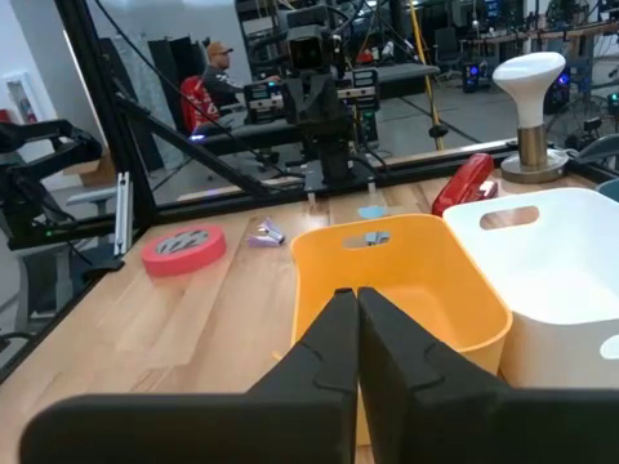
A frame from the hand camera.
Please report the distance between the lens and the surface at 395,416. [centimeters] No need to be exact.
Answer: 7 cm
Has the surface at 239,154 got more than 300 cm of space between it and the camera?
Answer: no
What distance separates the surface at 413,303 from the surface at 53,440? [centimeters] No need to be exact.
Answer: 38 cm
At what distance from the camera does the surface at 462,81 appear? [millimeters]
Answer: 4788 mm
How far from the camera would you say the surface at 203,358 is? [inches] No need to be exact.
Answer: 15 in
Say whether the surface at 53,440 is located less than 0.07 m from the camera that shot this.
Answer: yes
